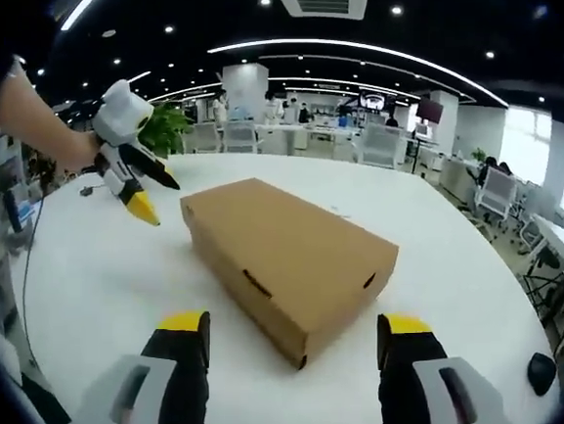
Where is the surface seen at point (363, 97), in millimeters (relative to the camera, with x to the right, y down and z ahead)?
(1273, -1850, 2753)

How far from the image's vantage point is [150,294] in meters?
0.240

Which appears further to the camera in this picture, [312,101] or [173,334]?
[312,101]

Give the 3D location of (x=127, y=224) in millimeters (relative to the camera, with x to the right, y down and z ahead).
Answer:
(-386, 26, 409)

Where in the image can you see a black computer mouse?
[542,374]

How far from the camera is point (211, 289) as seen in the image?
264mm

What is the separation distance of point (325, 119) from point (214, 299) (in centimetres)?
581.9

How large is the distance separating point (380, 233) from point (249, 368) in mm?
362

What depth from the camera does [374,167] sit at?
0.946 meters

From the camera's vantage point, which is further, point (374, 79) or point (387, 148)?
point (374, 79)

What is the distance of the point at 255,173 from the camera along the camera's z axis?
2.465 ft

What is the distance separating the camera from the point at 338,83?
17.235ft

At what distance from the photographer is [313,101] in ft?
18.070

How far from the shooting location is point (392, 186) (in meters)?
0.704

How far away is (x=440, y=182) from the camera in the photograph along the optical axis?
3481mm

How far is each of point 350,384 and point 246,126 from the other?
3043mm

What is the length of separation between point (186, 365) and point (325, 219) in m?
0.227

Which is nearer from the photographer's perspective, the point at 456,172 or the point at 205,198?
the point at 205,198
